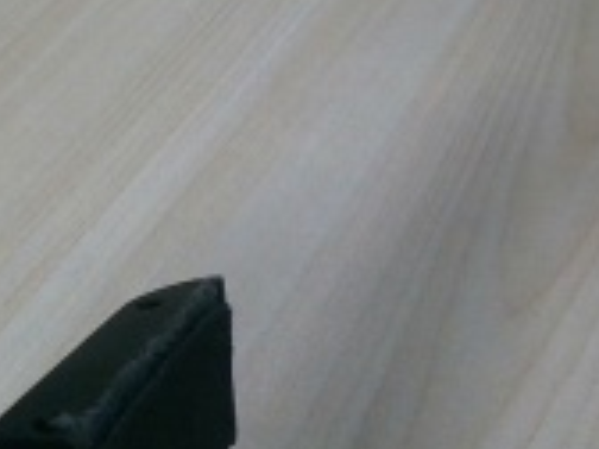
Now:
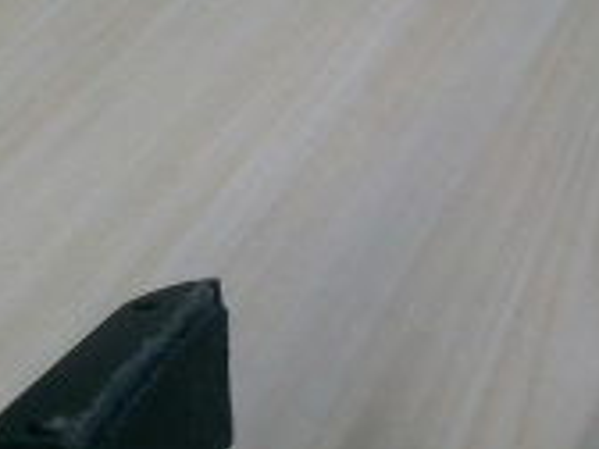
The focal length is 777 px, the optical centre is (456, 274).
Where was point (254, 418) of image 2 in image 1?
hidden
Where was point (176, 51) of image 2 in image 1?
[80, 62]
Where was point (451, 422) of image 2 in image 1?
[338, 425]
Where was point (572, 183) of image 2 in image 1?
[480, 172]
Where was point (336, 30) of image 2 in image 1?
[244, 31]
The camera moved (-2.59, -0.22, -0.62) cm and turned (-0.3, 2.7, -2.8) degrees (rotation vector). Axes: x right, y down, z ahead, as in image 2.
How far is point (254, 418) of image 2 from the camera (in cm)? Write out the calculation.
In image 1: hidden, so can't triangulate
Depth by eye ≈ 13.2 cm
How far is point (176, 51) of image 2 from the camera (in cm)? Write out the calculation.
In image 1: (80, 62)
Lens distortion: small
With the camera's turn undone = (80, 62) rotated by (0.3, -2.7, 2.8) degrees = (44, 33)
Parallax in x = 44 − 176 = -132 px
Pixels from centre = 44 − 456 = -412 px
Depth = (focal length × move right − pixels from centre × move ahead) ÷ parallax = (777 × (-2.59) − (-412) × (-0.62)) ÷ (-132) = (-2012.43 − 255.44) ÷ (-132) = -2267.87 ÷ (-132) = 17.2 cm
